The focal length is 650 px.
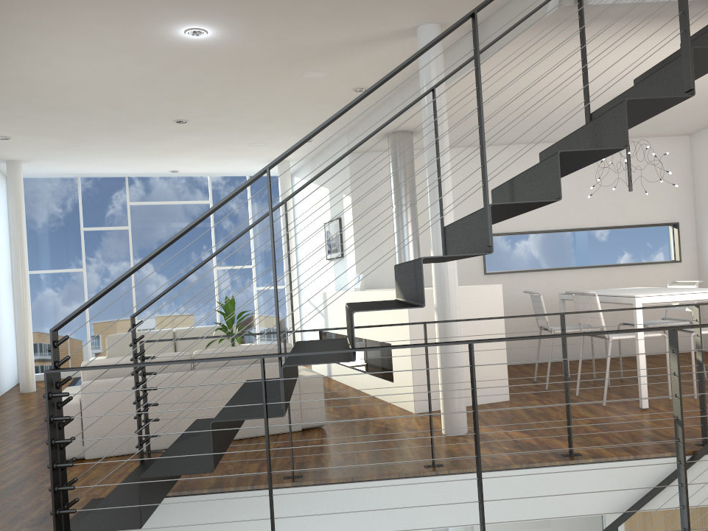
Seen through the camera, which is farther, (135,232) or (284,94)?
(135,232)

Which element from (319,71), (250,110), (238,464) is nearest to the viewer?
(238,464)

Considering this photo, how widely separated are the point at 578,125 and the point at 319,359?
4.44 meters

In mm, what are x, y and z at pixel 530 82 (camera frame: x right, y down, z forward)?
(1193, -1237, 4433)

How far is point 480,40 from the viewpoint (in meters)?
3.93

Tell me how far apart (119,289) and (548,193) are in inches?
267

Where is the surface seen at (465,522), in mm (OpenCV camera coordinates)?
(532, 1229, 3091)

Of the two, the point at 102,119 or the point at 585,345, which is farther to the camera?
the point at 585,345

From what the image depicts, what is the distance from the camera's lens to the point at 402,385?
464 cm

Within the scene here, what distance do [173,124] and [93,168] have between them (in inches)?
87.5

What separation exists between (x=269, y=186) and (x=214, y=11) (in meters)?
1.76

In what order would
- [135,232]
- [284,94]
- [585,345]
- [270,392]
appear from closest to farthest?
[270,392]
[284,94]
[585,345]
[135,232]

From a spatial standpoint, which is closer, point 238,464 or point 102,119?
point 238,464

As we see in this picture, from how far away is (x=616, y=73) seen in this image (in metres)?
4.33

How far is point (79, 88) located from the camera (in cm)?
464

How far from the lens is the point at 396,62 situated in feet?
14.7

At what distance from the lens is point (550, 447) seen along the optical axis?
3378 millimetres

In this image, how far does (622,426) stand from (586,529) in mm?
765

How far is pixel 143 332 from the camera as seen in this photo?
6.53 meters

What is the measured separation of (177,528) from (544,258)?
15.4 ft

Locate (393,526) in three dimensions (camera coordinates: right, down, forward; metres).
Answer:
(0.19, 1.24, 3.08)

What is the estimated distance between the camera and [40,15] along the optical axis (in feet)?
11.2

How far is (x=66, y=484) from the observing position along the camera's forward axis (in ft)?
7.06
